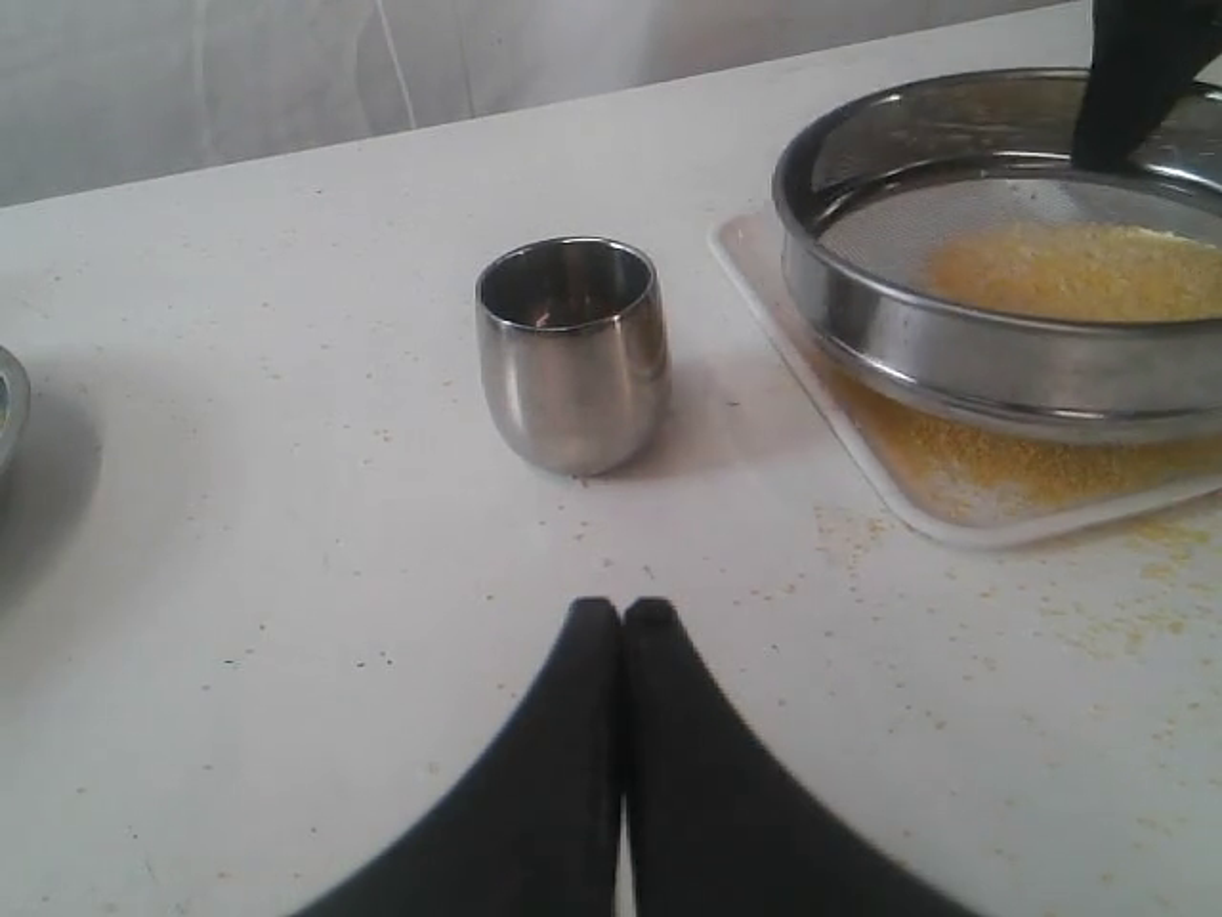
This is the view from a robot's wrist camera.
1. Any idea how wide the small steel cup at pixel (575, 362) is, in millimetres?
~68 mm.
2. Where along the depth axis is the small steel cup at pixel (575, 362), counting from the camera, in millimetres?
~323 mm.
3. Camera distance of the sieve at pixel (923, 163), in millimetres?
~473 mm.
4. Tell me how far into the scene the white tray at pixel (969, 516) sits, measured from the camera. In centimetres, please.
~33.5 cm.
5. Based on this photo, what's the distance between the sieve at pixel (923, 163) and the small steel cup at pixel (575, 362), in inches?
~9.9 in.
